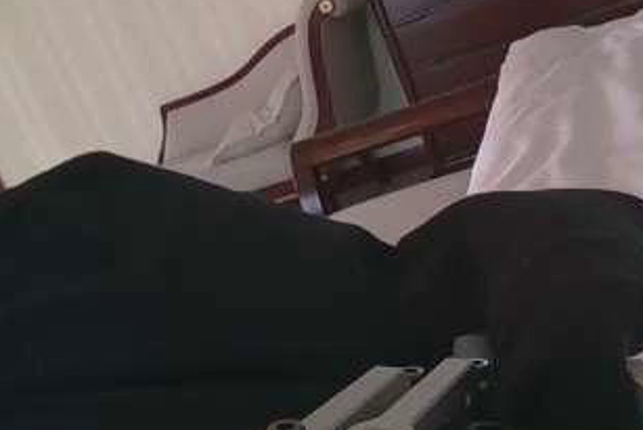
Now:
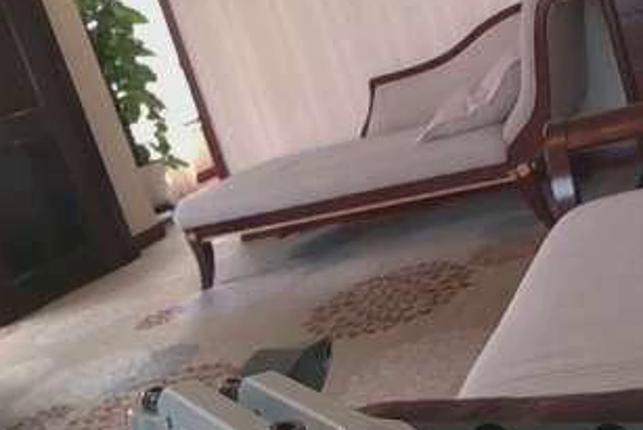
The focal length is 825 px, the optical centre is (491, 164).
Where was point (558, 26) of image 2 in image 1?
[335, 40]
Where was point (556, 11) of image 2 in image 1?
[329, 27]
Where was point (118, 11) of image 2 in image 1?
out of view
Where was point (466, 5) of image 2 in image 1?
[249, 23]
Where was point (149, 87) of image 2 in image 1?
out of view
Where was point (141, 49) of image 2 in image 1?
out of view
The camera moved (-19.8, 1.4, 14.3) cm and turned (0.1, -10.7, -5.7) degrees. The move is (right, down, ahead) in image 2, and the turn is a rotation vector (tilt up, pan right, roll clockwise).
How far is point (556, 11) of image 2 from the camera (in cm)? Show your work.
Same point in image 1: (329, 27)
Lens distortion: small
Without the rotation = (329, 27) rotated by (-0.1, 10.7, 5.7) degrees = (499, 23)
Parallax in x = 499 − 556 = -57 px
Pixels from centre = 499 − 491 = 8 px
Depth = (focal length × move right − pixels from centre × move ahead) / parallax = (825 × (-19.8) − 8 × 14.3) / (-57) = (-16335 − 114.4) / (-57) = -16449.4 / (-57) = 288.6 cm
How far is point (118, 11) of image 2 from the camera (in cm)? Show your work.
Same point in image 1: out of view, so can't triangulate
Depth by eye ≈ 501.1 cm
